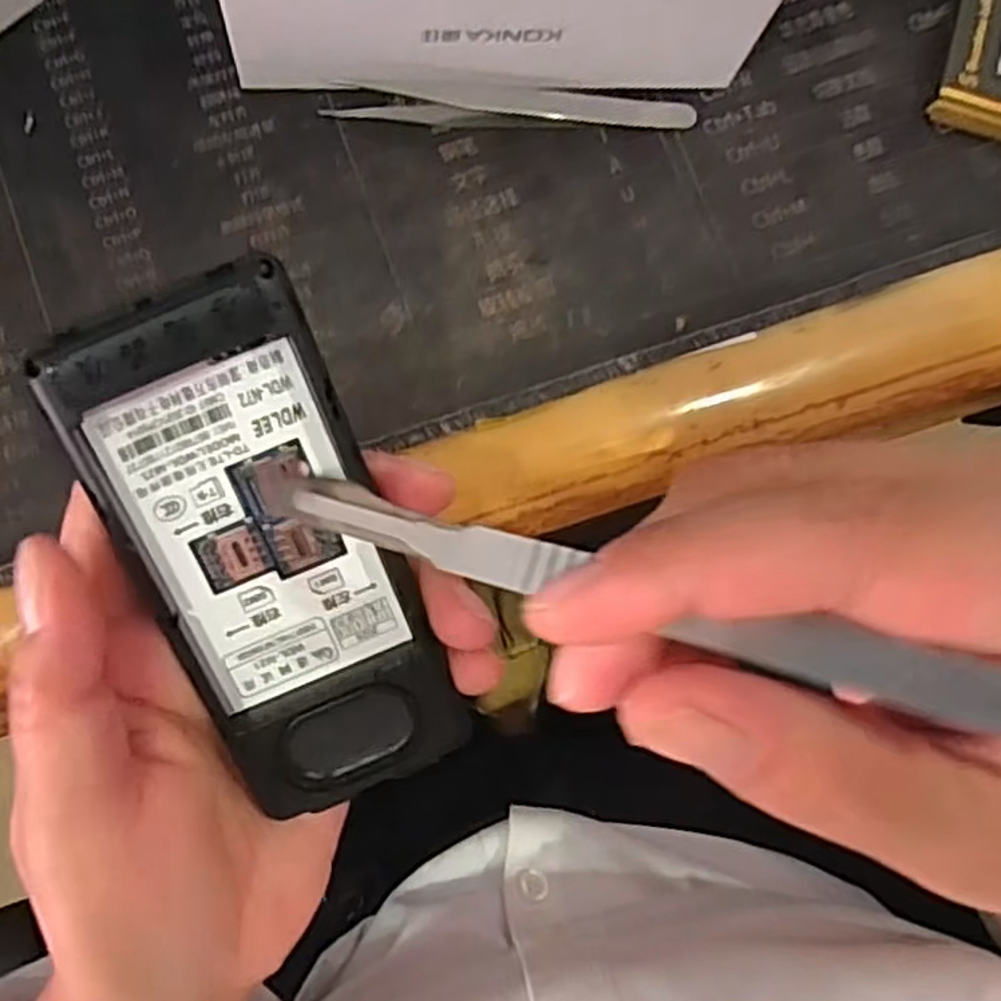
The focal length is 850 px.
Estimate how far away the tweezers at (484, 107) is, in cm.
29.6
